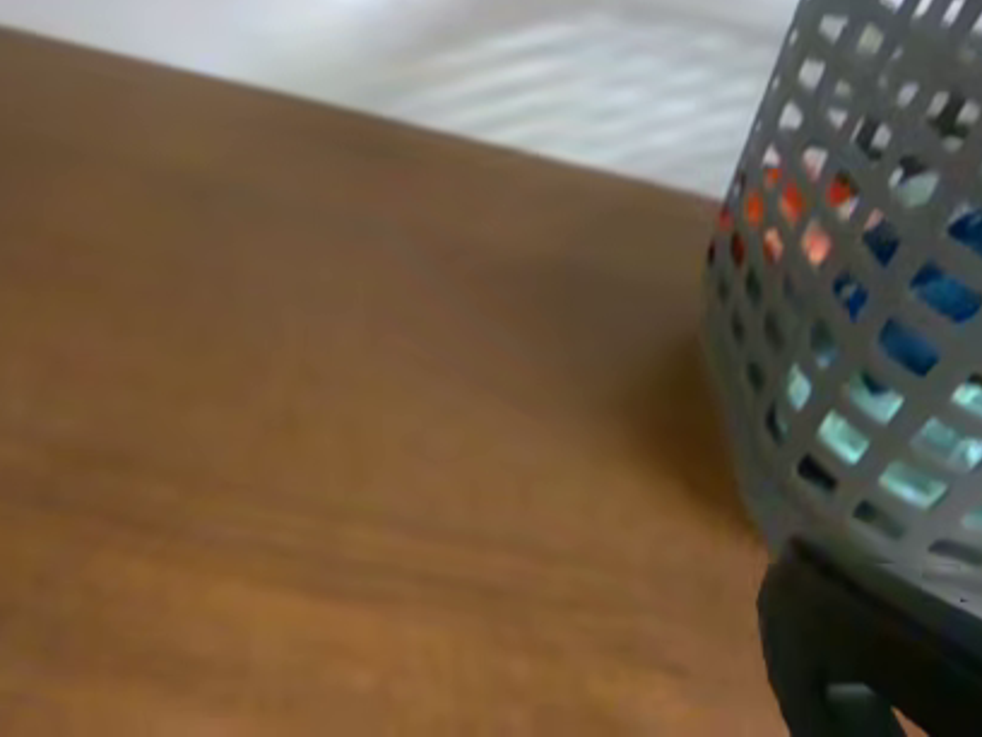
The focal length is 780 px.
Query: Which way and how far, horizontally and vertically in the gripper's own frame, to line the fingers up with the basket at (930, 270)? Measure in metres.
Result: Right: 0.173 metres; down: 0.026 metres.
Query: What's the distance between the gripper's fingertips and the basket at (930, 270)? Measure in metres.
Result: 0.234 metres.
